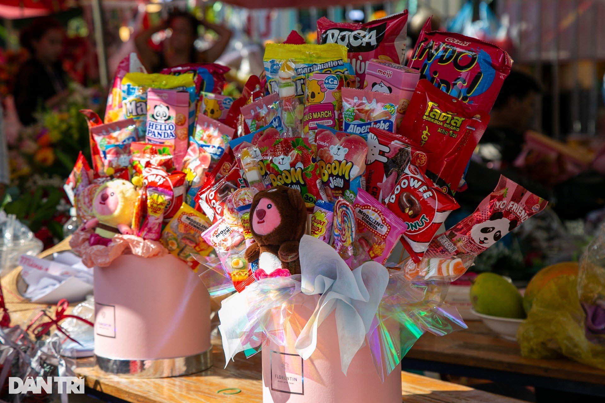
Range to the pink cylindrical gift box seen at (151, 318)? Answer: 1.372 meters
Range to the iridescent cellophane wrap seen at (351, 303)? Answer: 1.140 meters
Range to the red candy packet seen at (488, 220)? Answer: 1.173 meters
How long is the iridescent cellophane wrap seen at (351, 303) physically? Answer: 0.302 meters
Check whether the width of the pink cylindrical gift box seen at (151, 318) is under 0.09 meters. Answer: no
